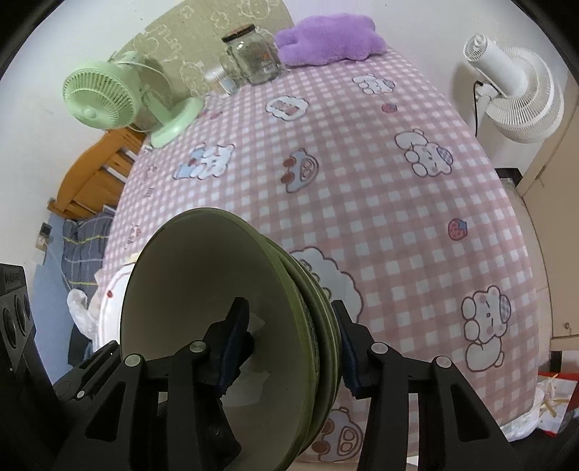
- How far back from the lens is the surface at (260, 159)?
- about 29.1 centimetres
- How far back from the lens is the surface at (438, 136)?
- about 21.1 centimetres
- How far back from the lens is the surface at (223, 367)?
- about 6.9 centimetres
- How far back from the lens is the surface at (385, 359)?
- about 6.8 centimetres
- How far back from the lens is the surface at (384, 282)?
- about 18.6 centimetres
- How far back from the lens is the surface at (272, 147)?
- about 29.2 centimetres
